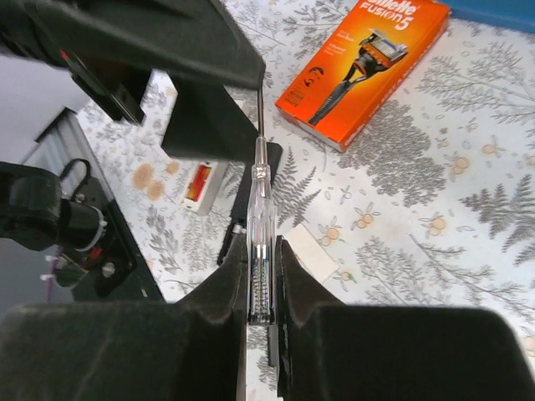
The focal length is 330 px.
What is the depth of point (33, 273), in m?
0.519
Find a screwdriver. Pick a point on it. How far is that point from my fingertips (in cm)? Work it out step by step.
Where the fingertips would meet: pixel (264, 246), depth: about 14.9 cm
Screwdriver: pixel (261, 210), depth: about 14.2 cm
Ahead = object depth - fingertip depth = 14.2 - 14.9 = -0.7 cm
Right of the fingertips: about -0.1 cm
Down from the fingertips: about -1.6 cm
Distance = sqrt(ahead^2 + right^2 + down^2) = sqrt((-0.7)^2 + (-0.1)^2 + (-1.6)^2) = 1.7 cm
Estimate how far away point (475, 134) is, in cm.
29.4
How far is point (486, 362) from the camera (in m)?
0.031
